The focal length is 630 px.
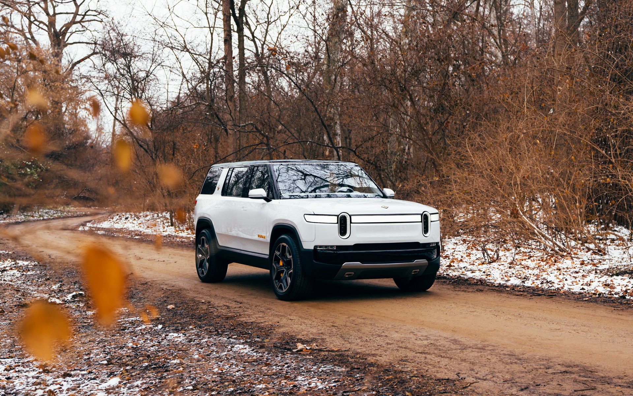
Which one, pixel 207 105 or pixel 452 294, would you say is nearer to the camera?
pixel 452 294

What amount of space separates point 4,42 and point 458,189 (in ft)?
34.3

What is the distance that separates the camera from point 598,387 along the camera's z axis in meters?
4.46

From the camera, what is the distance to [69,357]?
5.67 meters

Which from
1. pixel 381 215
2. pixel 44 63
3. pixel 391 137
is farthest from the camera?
pixel 391 137

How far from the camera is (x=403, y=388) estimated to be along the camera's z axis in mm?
4555

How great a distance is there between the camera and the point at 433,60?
49.1ft

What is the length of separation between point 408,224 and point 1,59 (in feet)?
18.5

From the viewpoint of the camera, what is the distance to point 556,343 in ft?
19.3

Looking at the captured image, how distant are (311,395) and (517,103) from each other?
420 inches

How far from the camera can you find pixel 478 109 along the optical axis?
14945mm

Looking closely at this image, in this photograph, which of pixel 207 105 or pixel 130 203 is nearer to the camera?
pixel 130 203

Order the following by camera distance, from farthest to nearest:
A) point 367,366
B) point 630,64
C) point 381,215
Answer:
1. point 630,64
2. point 381,215
3. point 367,366

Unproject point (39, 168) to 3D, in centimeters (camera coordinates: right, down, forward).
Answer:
(-163, -18, 368)

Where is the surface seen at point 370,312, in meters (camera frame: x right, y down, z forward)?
(0.65, 1.39, 7.62)

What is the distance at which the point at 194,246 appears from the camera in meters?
18.2

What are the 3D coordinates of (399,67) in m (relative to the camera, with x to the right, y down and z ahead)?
(1.97, -3.11, 14.95)

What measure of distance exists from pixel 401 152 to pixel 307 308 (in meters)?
9.31

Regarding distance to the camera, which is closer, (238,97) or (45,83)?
(45,83)

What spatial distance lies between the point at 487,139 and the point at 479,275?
3419 millimetres

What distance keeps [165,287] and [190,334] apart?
3690 mm

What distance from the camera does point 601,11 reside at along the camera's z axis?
1345 cm

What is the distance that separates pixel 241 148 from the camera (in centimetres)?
1998
